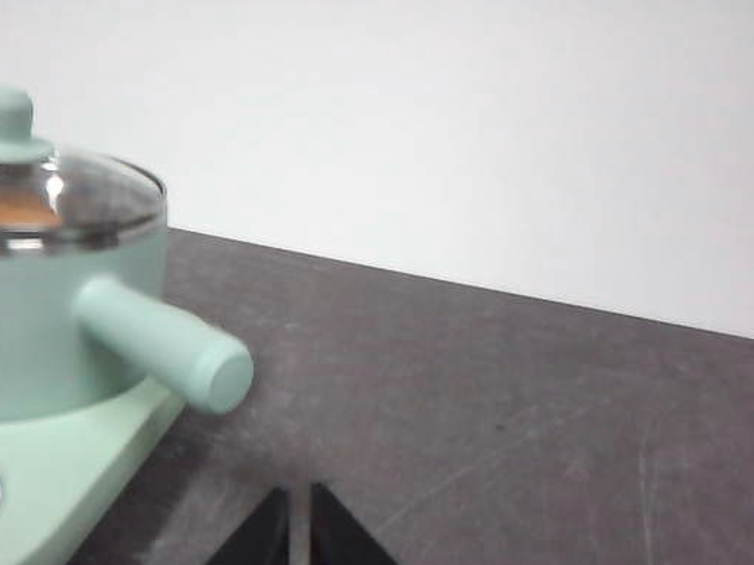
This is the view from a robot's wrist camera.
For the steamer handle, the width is 3.0 cm.
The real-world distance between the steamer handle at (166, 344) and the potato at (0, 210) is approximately 9.0 cm.
